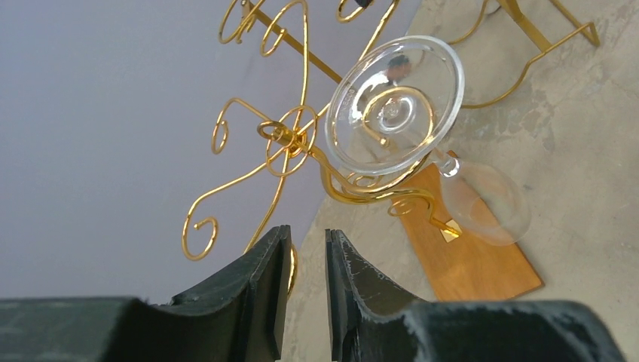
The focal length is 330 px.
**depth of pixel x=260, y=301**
90 mm

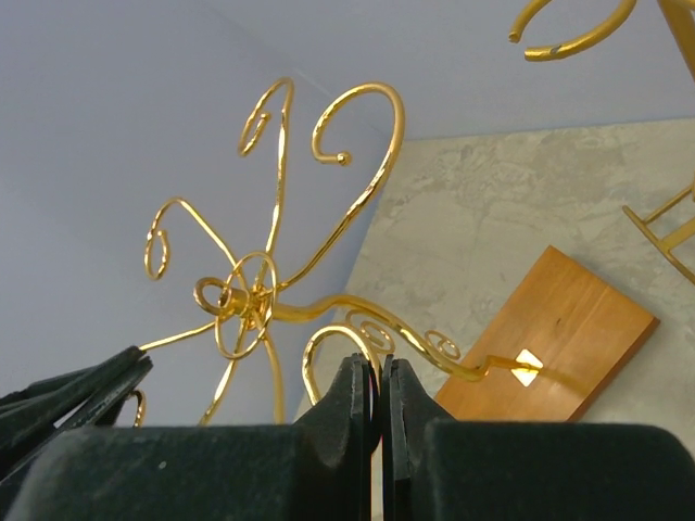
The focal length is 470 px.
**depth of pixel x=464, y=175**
632 mm

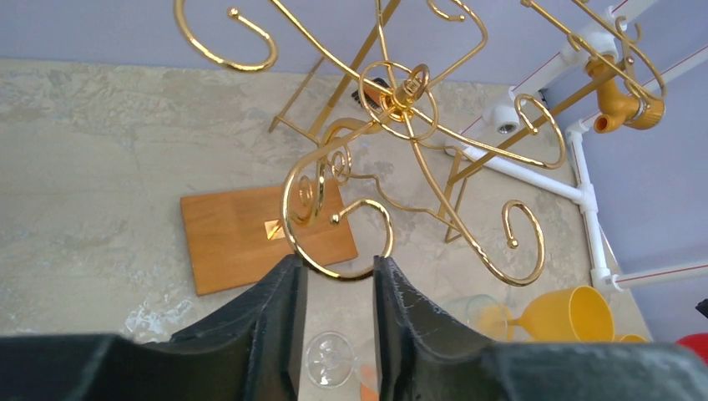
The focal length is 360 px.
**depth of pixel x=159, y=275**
417 mm

